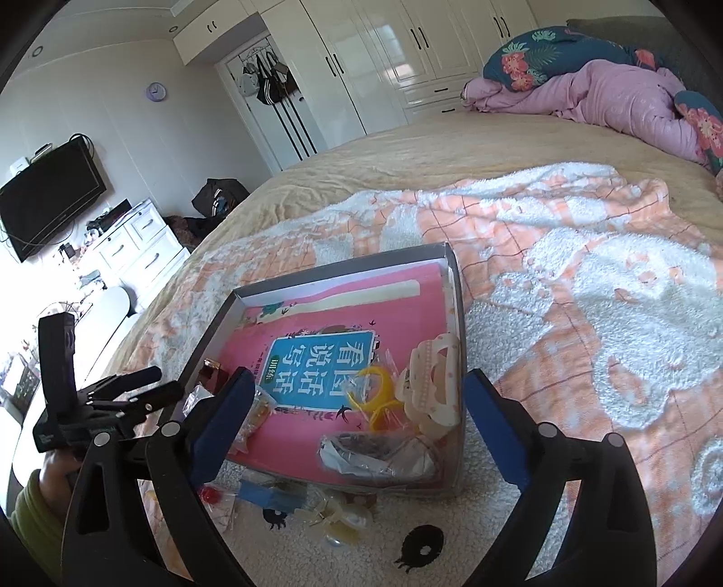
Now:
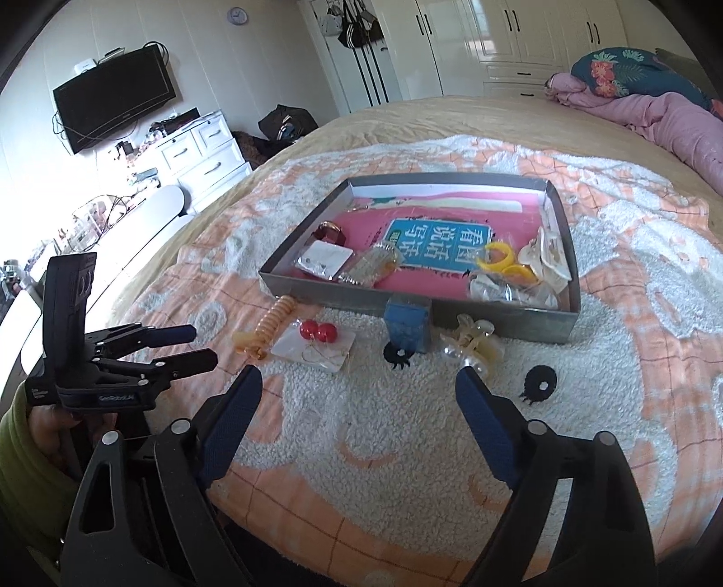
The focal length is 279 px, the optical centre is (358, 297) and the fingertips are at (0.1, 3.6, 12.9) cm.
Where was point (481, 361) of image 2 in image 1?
[341, 533]
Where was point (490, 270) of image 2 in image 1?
[362, 411]
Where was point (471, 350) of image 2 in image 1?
[328, 524]
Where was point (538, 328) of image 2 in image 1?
[412, 494]
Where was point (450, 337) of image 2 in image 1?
[308, 509]
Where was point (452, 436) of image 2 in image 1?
out of view
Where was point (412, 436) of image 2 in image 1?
out of view
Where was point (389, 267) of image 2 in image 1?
[262, 413]
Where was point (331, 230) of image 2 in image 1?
[212, 369]
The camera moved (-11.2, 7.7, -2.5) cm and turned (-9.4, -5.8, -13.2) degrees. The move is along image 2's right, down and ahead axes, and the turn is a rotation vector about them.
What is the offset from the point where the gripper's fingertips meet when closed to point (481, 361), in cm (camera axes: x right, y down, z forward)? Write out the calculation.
In image 1: (341, 533)
Lens distortion: too large to triangulate
Depth ≈ 17.1 cm
Right of the camera ≈ 8.3 cm
Down from the camera ≈ 4.3 cm
From the fingertips = (right, down, depth) − fingertips = (8.3, 4.3, 17.1) − (0.1, 3.6, 12.9) = (8.2, 0.7, 4.2) cm
Would the fingertips close on that exact spot? no
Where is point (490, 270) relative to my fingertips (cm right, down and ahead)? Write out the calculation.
In image 1: (362, 411)
Lens distortion: too large to triangulate
Depth ≈ 23.3 cm
Right of the camera ≈ 12.1 cm
Down from the camera ≈ -2.5 cm
From the fingertips = (right, down, depth) − fingertips = (12.1, -2.5, 23.3) − (0.1, 3.6, 12.9) = (12.0, -6.1, 10.4) cm
Would the fingertips close on that exact spot? no
